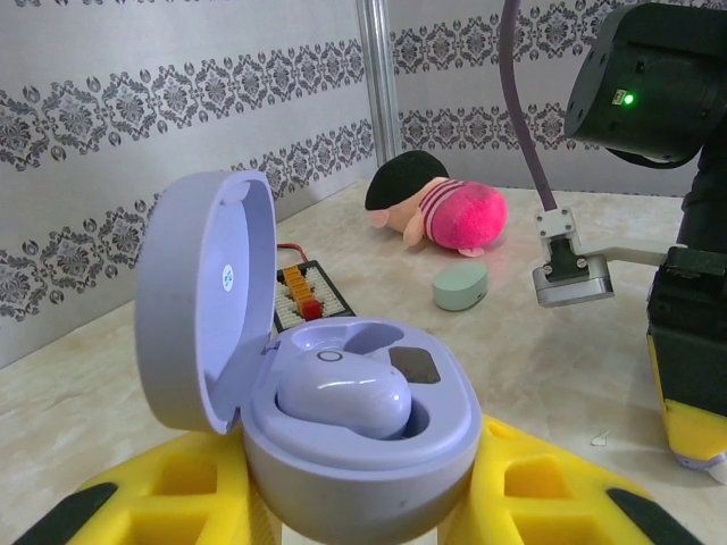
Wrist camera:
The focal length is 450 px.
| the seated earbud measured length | 0.8 inches |
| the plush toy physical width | 3.2 inches |
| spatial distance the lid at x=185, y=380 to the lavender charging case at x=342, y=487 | 1.0 inches |
